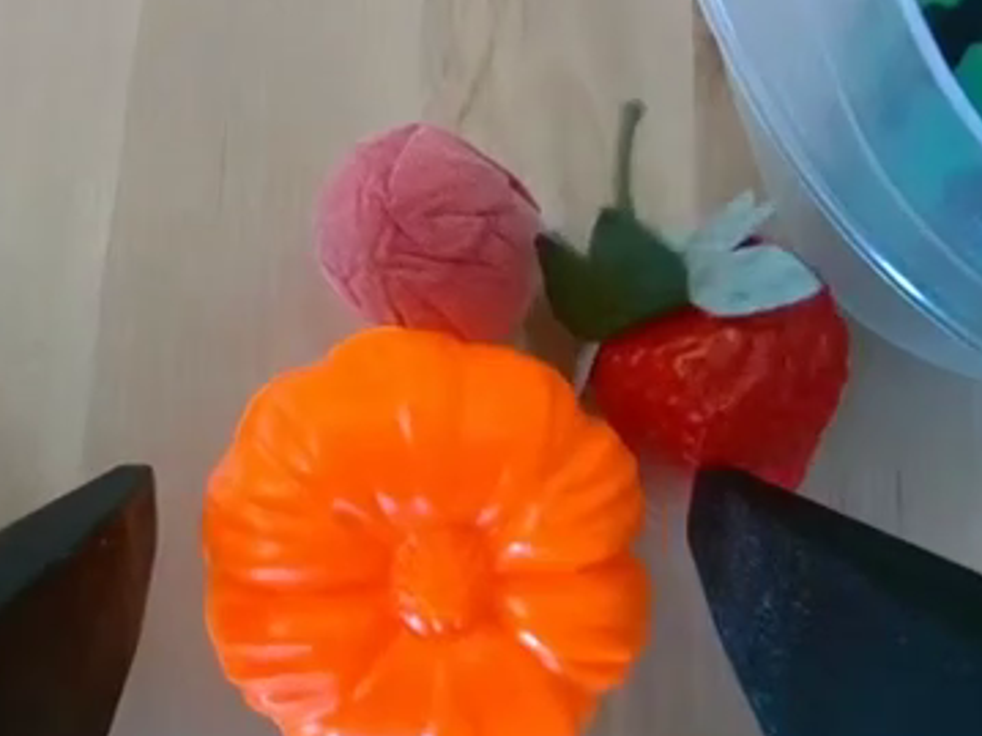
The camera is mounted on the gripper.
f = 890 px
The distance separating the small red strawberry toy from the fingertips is 39 millimetres.
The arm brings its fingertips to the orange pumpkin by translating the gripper 4 millimetres to the left, 9 millimetres up and 15 millimetres back.
